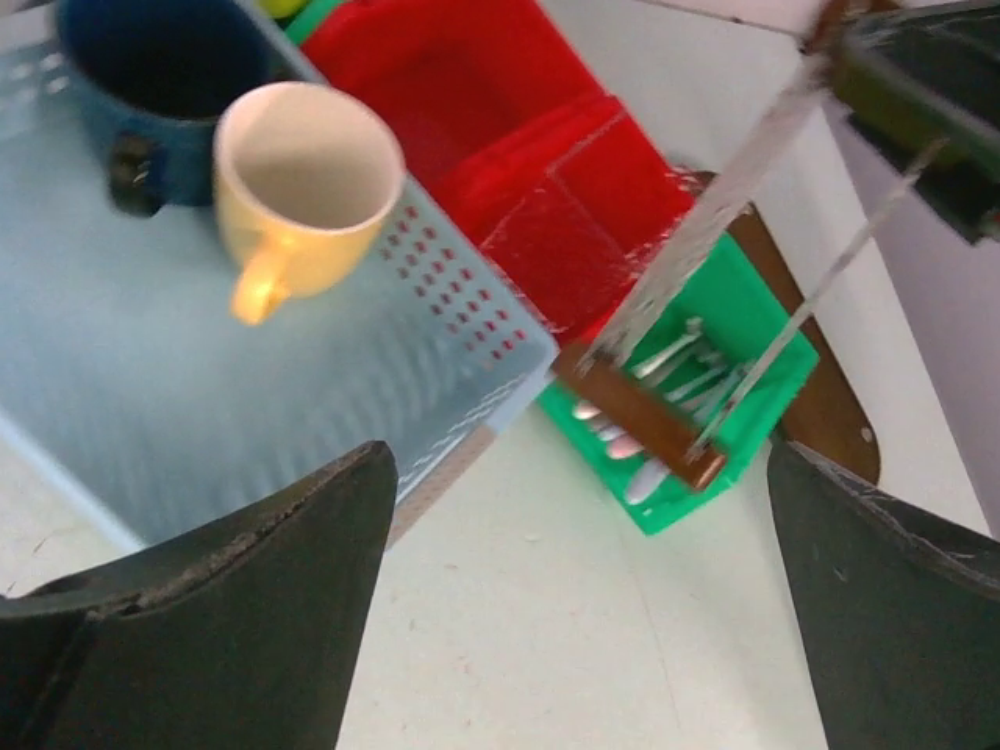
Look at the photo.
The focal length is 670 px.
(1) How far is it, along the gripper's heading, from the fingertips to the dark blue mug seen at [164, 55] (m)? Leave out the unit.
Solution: 0.275
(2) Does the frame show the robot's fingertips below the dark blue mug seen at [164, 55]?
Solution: yes
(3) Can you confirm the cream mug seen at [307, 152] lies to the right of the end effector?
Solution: no
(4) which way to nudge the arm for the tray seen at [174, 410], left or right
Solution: left
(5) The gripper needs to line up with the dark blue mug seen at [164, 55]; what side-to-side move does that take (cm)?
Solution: 22.0 left
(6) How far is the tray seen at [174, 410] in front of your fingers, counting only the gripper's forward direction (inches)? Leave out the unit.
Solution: 5.0
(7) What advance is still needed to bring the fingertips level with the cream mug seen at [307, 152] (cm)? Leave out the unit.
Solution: 22.2
